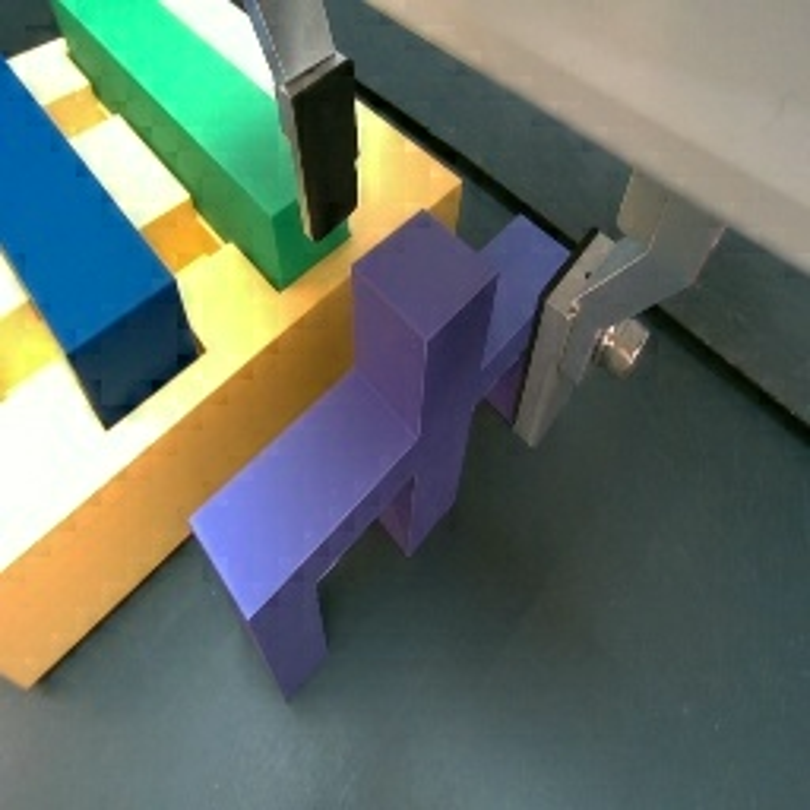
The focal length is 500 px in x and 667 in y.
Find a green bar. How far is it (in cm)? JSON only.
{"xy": [223, 140], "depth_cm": 19.7}
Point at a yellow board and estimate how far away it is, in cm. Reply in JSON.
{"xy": [90, 510], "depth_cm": 15.7}
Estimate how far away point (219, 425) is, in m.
0.18
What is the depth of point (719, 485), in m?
0.23
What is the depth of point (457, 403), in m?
0.16
